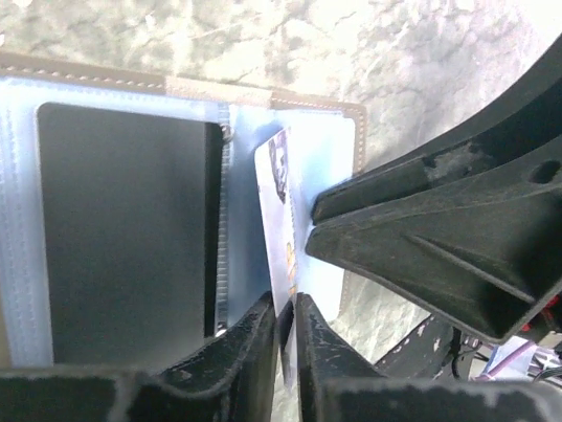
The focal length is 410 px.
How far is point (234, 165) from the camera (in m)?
0.146
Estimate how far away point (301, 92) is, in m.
0.162
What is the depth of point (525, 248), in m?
0.138
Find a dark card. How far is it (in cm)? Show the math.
Location: (131, 180)
Edges: (45, 234), (216, 242)
Apparent span = sqrt((216 - 45)^2 + (242 - 234)^2) = 171 px
Actual span ≈ 5.4 cm
Distance from the camera = focal length * actual span / apparent span = 410 * 5.4 / 171 = 12.9 cm
